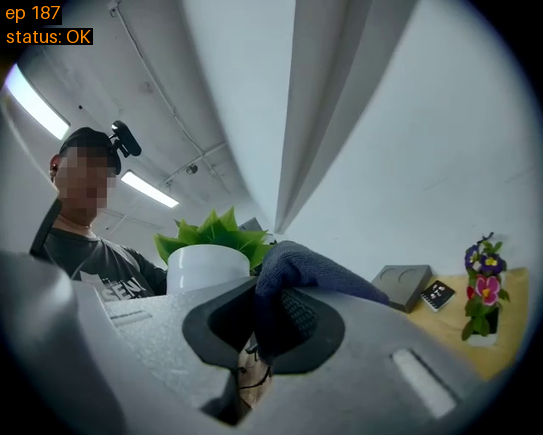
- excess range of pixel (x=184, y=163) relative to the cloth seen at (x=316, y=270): 6.1 ft
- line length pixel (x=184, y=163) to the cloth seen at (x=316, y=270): 8.5 ft
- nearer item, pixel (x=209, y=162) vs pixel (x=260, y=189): Pixel (x=260, y=189)
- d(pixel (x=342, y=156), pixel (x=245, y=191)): 10.5 ft
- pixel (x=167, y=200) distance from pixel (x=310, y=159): 8.3 ft
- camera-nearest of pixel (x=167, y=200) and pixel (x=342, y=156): Pixel (x=342, y=156)
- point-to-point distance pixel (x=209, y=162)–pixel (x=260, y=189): 4.6 ft
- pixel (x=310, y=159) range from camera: 2.1 ft
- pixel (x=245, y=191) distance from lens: 11.4 ft
